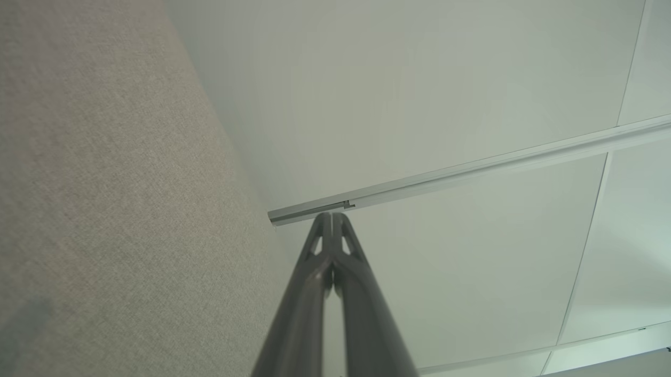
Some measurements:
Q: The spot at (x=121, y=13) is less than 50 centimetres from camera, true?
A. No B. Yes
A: B
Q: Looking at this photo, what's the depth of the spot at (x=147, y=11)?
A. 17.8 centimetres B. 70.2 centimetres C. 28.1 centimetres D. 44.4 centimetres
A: C
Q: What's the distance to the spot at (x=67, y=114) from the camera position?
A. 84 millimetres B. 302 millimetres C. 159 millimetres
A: C
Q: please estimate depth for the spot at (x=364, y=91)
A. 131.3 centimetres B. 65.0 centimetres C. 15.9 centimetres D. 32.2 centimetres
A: B
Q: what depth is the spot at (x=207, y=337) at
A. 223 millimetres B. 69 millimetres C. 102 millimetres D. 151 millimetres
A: A
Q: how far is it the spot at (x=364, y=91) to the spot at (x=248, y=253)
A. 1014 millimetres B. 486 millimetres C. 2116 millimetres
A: B
